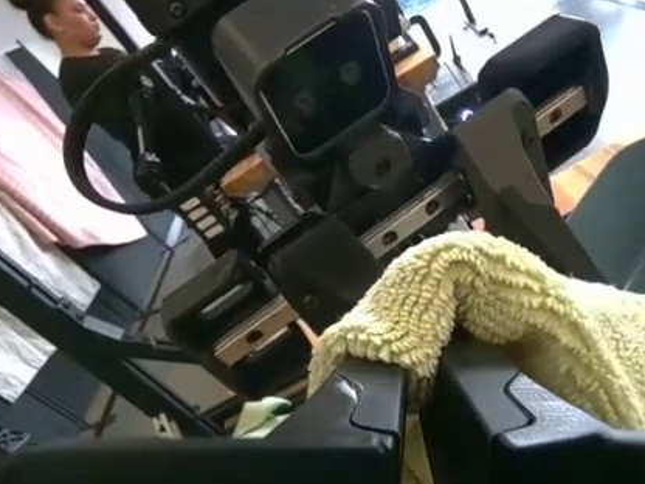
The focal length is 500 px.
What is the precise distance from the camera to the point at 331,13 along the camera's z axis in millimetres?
155

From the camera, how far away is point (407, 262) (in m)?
0.091

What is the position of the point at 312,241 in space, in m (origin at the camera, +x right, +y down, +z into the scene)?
(-0.003, 0.000, 0.160)

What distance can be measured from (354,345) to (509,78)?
0.139 meters

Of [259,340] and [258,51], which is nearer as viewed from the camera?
[258,51]

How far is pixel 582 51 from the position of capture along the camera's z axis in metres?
0.174

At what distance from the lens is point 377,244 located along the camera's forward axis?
0.602ft

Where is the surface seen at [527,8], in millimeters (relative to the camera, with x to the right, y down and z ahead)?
(1424, -1613, 3373)

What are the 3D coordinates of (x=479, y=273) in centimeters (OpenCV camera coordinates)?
(2.8, 0.6, 8.7)

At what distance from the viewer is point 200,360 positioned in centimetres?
18.1

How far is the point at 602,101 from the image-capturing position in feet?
0.619

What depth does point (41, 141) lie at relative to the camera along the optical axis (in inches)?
136.35

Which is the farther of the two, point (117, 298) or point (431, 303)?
point (117, 298)

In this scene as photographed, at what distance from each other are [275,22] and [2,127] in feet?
12.087

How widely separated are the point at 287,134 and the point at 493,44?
3558 mm

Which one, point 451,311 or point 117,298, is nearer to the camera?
point 451,311

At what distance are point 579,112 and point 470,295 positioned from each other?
0.467 feet

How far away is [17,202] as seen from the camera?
3117mm

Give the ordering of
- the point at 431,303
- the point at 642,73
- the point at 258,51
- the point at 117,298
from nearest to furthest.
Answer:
1. the point at 431,303
2. the point at 258,51
3. the point at 642,73
4. the point at 117,298

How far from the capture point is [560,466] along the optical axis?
1.65 inches

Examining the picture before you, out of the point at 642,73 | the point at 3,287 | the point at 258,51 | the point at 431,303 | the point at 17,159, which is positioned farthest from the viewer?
the point at 17,159

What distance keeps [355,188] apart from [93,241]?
3.596m

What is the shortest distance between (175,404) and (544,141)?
0.597m
